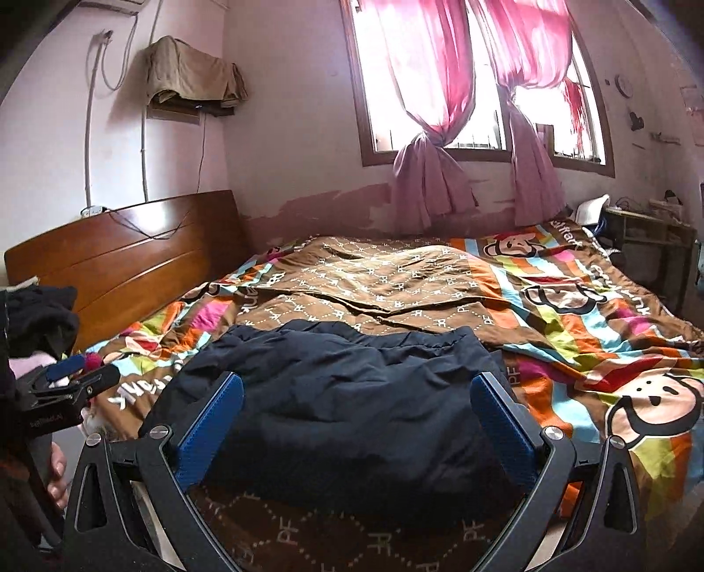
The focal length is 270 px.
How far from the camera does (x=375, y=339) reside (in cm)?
44.0

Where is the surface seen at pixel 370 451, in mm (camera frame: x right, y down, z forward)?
(17, 151, 235)

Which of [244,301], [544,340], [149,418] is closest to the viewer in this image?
[149,418]

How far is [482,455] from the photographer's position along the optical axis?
0.21m

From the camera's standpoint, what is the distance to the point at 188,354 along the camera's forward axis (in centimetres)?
66.9

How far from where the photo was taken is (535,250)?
108.7 cm

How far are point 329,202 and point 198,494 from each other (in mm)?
1542

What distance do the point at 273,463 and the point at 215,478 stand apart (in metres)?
0.11

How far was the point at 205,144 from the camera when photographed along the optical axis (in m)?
1.30

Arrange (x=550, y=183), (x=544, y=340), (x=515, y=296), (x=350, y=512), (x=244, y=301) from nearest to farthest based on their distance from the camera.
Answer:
(x=350, y=512)
(x=544, y=340)
(x=515, y=296)
(x=244, y=301)
(x=550, y=183)

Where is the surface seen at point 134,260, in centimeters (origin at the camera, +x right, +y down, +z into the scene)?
(-88.9, -15.1, 83.0)

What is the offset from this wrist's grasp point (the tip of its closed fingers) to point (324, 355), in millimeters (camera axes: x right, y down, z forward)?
(-40, 42, 229)

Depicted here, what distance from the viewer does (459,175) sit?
51.11 inches

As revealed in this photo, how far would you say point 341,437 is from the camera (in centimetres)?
24.8

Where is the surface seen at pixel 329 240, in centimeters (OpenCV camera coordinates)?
(-11.7, -27.7, 130.9)

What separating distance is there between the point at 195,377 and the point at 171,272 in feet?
2.93

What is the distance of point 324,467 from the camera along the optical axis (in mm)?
228

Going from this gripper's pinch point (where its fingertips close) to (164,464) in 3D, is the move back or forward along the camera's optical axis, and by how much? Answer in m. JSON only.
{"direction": "back", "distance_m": 0.079}

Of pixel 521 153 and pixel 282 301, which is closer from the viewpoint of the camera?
pixel 282 301

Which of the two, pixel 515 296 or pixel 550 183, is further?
pixel 550 183

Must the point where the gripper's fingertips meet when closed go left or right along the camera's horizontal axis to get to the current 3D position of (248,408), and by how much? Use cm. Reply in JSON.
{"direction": "left", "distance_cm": 12.9}

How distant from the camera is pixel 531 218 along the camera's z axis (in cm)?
124.1

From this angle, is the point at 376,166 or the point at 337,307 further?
the point at 376,166

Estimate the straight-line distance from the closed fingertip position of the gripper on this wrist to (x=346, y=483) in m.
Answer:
0.17

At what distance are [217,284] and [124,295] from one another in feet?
1.32

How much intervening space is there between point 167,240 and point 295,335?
3.373 ft

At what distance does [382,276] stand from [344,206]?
32.66 inches
